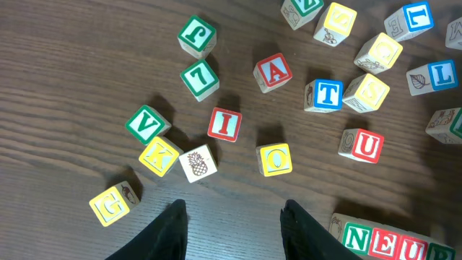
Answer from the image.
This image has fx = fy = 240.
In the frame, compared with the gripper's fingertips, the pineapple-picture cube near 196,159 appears higher.
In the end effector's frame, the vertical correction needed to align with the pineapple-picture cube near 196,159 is 57mm down.
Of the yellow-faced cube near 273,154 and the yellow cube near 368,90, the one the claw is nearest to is the yellow-faced cube.
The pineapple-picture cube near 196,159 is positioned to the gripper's left.
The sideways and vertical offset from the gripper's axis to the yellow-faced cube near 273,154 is 42mm right and 55mm down.
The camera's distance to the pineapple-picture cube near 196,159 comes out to 234mm.
